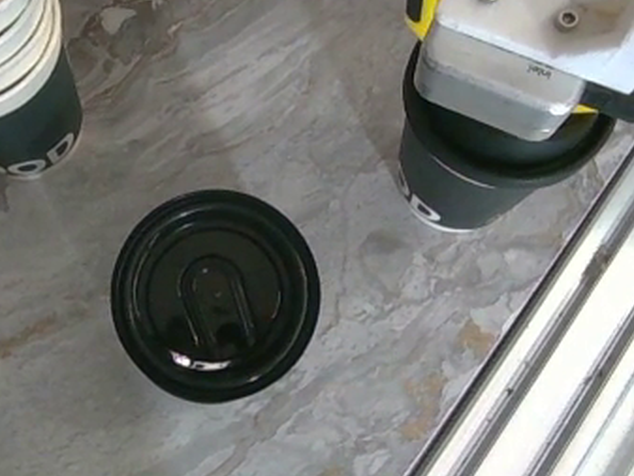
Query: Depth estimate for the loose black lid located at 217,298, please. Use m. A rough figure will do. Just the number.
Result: 0.33
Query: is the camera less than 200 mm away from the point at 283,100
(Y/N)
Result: N
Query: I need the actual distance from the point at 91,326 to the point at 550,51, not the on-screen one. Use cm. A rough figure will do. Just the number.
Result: 28
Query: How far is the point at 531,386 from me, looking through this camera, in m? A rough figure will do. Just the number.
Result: 0.39
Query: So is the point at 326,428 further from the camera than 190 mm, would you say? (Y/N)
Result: Y
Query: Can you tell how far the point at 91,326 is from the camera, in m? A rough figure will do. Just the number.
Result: 0.38
